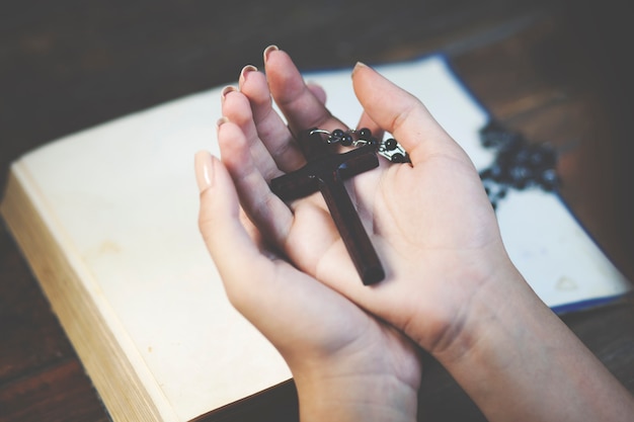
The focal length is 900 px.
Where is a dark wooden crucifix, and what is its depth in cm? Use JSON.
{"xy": [335, 195], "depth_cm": 42.1}
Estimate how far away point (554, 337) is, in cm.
41.7
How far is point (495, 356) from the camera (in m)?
0.41
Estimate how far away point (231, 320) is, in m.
0.46
